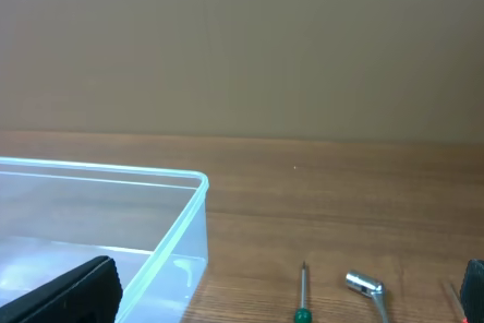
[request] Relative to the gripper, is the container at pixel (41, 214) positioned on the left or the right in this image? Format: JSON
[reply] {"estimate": "left"}
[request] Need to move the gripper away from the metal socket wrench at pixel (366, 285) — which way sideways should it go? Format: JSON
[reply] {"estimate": "left"}
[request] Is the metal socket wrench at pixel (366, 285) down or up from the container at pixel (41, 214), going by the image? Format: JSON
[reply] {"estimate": "down"}
